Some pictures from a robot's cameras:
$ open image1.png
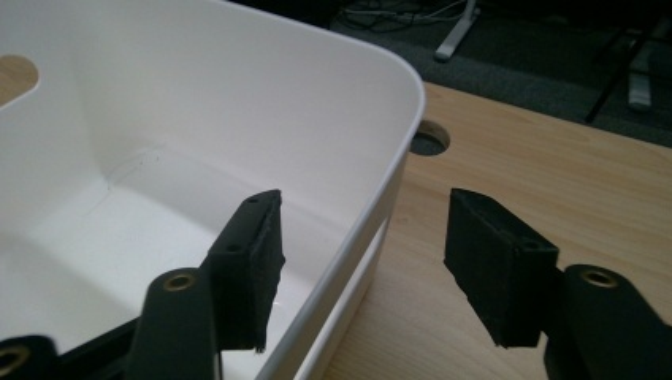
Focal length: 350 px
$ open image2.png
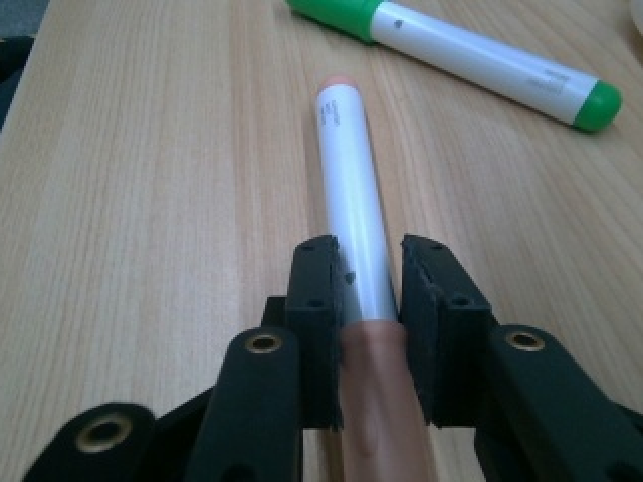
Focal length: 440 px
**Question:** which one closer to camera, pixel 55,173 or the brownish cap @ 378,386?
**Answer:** Looks like the brownish cap @ 378,386.

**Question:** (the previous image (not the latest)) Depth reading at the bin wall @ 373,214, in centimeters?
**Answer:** Depth: 10.7 cm.

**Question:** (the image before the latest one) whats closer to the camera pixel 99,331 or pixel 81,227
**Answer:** Pixel 99,331, by the look of it.

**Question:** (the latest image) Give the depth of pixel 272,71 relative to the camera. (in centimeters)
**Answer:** The camera is 16.7 cm from pixel 272,71.

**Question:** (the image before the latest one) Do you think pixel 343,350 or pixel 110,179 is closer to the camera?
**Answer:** Pixel 343,350, it seems.

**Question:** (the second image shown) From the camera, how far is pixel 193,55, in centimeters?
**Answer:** It's 17.5 cm away.

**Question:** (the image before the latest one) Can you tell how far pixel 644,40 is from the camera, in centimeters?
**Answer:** The camera is 117.0 cm from pixel 644,40.

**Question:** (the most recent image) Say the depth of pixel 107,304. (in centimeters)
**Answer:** Roughly 11.8 cm from the viewpoint.

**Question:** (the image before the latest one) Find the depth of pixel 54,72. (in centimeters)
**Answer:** The camera is 23.3 cm from pixel 54,72.

